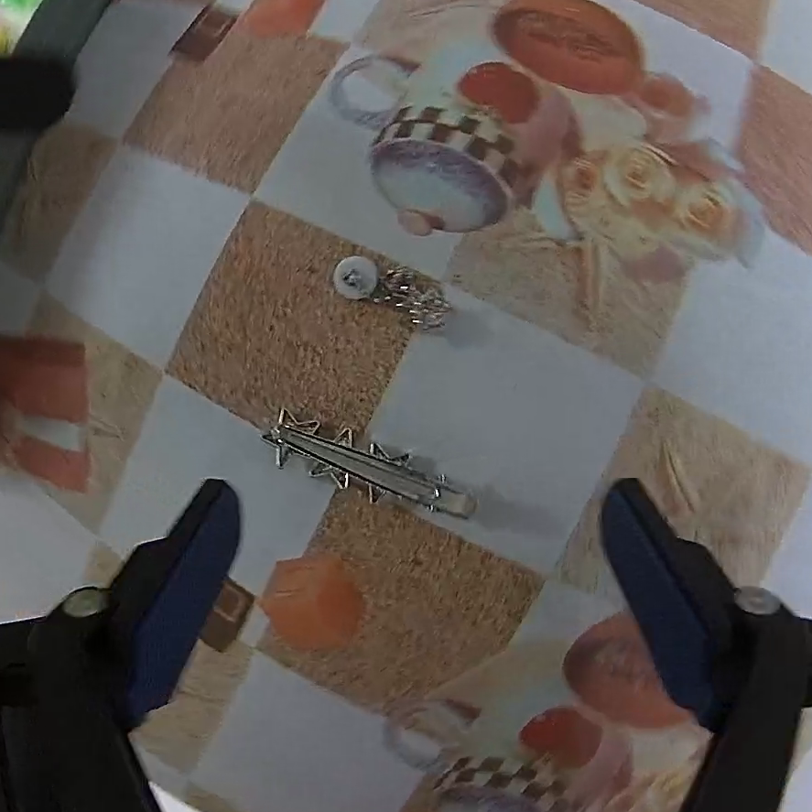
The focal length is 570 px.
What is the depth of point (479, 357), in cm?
15.9
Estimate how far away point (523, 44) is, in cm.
17.0
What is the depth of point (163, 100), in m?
0.181
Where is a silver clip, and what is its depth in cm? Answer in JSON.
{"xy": [385, 474], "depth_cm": 15.7}
